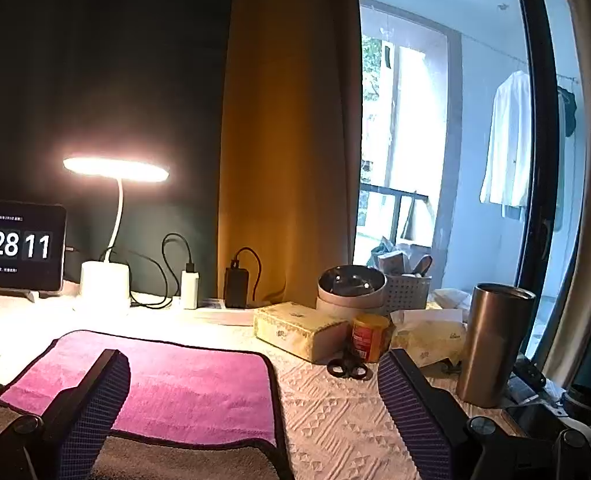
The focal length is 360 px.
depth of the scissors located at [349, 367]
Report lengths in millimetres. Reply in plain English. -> Somewhere near 487 millimeters.
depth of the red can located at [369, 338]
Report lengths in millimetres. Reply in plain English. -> Somewhere near 511 millimeters.
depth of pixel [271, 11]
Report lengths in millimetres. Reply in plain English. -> Somewhere near 595 millimeters.
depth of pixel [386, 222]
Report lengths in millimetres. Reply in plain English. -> Somewhere near 2650 millimeters.
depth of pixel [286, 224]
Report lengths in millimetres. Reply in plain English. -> Somewhere near 659 millimeters.
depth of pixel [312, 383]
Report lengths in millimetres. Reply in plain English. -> Somewhere near 429 millimeters.
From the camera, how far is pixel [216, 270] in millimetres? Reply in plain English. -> The depth is 689 millimeters.
